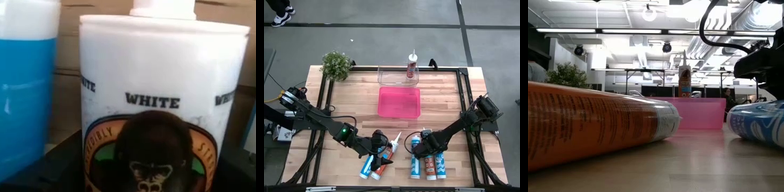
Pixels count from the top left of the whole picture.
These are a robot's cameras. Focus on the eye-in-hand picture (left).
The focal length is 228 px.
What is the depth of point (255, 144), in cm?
8.6
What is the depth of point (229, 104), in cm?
6.3
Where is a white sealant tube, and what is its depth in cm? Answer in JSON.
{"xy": [163, 110], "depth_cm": 5.6}
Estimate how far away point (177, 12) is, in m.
0.07
